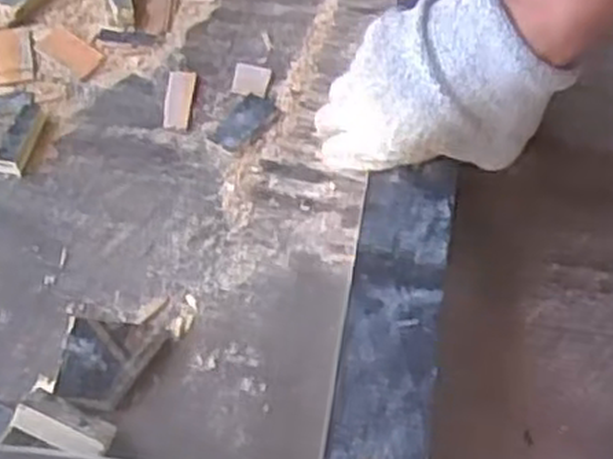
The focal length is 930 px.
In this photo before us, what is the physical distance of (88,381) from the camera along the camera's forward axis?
1.590ft

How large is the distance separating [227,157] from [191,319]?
113mm

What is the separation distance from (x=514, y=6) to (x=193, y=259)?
223 mm

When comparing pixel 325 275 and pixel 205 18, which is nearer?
pixel 325 275

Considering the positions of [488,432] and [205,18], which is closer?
[488,432]

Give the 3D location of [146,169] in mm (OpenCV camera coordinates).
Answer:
(-99, -37, 571)

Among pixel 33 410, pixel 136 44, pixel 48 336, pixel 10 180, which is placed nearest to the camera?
pixel 33 410

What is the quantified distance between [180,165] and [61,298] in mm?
113

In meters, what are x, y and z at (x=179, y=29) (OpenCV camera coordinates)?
(-0.087, -0.137, 0.635)

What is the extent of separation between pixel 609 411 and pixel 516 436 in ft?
0.173

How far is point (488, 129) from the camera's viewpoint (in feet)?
1.550

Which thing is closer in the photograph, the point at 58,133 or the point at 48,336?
the point at 48,336

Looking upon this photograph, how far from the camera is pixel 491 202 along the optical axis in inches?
21.48

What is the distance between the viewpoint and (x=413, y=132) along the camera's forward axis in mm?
475

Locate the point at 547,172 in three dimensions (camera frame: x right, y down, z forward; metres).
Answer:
(0.143, -0.034, 0.562)

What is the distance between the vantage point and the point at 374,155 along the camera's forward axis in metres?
0.488

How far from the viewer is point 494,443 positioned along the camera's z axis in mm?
478

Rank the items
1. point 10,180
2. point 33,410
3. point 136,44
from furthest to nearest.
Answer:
point 136,44 → point 10,180 → point 33,410

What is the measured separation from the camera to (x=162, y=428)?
480 millimetres

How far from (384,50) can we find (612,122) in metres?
0.181

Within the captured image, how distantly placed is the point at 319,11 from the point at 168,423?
31.2cm

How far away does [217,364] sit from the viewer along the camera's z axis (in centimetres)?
50.1

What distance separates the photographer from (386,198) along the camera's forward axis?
19.43 inches
